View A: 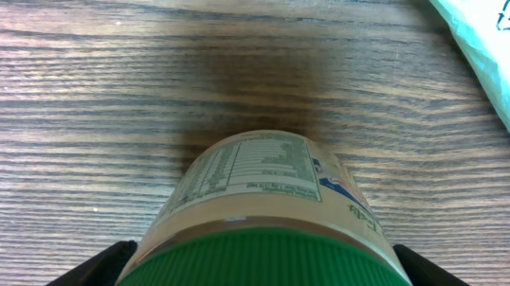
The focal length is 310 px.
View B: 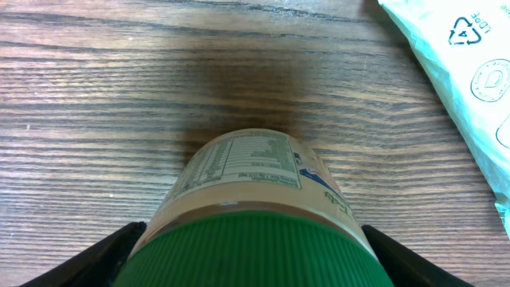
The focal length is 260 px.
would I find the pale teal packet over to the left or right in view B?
right
